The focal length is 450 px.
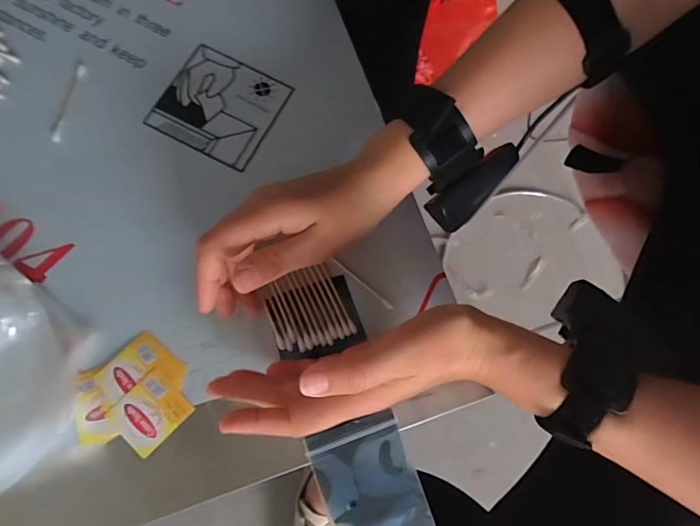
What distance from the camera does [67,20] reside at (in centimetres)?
38.7

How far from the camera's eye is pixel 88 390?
0.297m

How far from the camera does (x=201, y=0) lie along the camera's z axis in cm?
40.1

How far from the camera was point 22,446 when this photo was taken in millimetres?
272

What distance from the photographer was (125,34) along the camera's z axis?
384mm

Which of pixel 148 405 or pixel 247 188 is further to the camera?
pixel 247 188

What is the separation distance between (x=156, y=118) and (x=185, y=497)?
0.279m

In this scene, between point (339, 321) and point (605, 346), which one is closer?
point (605, 346)

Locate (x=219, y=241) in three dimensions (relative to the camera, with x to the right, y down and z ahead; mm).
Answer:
(-76, -13, 261)

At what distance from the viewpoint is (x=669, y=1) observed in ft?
0.822

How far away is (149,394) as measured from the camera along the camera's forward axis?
0.299 m

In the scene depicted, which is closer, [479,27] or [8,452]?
[8,452]

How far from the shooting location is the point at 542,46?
264 millimetres

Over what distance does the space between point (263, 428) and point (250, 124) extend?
236 millimetres

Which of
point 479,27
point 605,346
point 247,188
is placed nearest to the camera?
point 605,346

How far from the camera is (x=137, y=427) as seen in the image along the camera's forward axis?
0.293 m

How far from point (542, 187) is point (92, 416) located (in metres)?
0.809

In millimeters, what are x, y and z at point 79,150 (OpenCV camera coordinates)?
(-211, -88, 351)

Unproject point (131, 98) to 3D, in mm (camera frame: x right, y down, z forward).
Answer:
(-179, -134, 367)

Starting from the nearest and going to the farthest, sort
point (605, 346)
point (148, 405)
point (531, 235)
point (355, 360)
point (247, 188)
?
point (355, 360)
point (605, 346)
point (148, 405)
point (247, 188)
point (531, 235)

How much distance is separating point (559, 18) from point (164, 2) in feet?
1.078

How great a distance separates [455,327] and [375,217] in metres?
0.087

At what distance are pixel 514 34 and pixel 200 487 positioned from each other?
0.337 m
